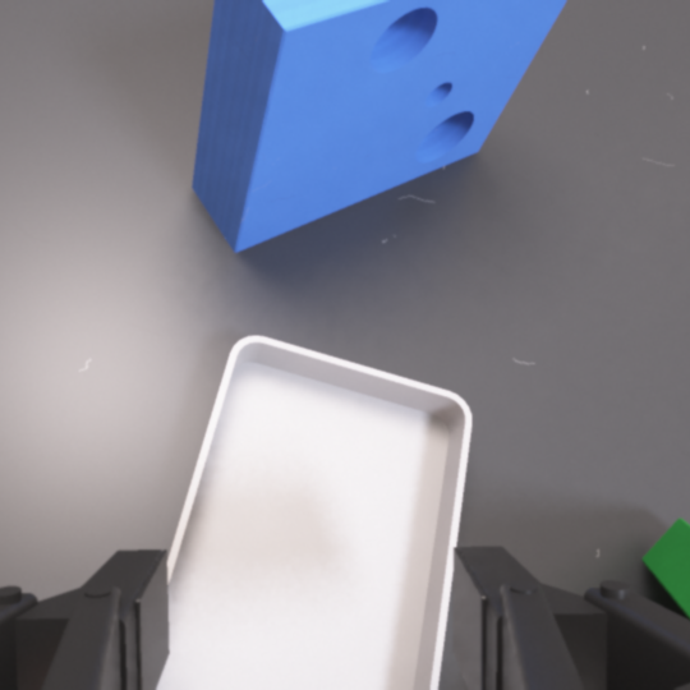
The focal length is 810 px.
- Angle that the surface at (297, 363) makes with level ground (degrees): 90°
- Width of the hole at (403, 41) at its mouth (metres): 0.02 m
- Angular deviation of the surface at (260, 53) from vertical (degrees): 0°
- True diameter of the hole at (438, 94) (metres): 0.01 m
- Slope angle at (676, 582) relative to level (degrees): 90°
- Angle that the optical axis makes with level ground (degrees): 60°
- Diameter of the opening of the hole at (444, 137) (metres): 0.02 m
